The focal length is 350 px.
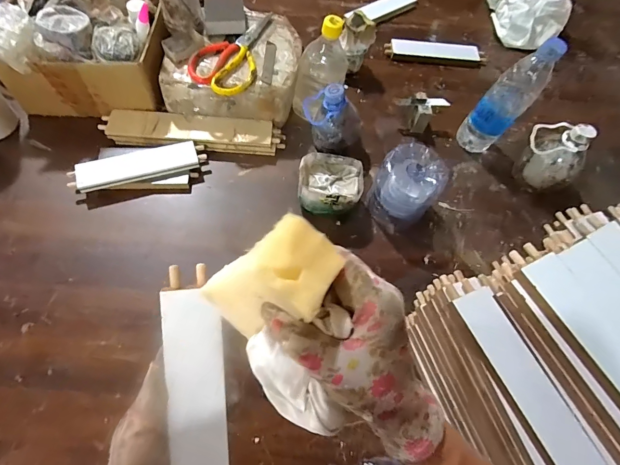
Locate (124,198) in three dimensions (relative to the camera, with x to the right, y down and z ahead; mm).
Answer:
(-308, -56, 557)

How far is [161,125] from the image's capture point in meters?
0.593

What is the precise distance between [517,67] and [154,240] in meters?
0.616

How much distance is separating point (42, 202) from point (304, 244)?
54.9cm

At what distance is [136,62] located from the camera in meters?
0.530

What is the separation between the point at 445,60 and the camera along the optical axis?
785 mm

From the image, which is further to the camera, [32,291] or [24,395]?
[32,291]

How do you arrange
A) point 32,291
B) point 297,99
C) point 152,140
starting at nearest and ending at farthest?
point 32,291 → point 152,140 → point 297,99

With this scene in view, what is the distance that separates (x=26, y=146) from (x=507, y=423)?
79.6cm

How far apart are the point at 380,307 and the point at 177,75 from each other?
0.526 meters

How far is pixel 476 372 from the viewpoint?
397 mm

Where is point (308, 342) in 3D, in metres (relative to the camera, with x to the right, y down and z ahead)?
(-0.002, 0.066, 0.210)

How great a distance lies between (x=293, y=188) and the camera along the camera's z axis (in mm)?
612

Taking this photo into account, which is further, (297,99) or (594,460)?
(297,99)

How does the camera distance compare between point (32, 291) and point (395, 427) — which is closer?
point (395, 427)

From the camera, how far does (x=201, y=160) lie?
59.5 cm

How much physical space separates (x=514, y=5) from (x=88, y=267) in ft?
3.346

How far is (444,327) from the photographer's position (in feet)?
1.421

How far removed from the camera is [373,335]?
0.694 ft

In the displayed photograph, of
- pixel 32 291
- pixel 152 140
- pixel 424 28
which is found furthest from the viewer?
pixel 424 28

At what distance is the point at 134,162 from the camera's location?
564 mm

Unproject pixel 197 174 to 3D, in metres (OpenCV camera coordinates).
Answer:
(-0.195, -0.098, 0.585)

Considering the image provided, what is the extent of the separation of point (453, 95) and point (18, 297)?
86.0 cm
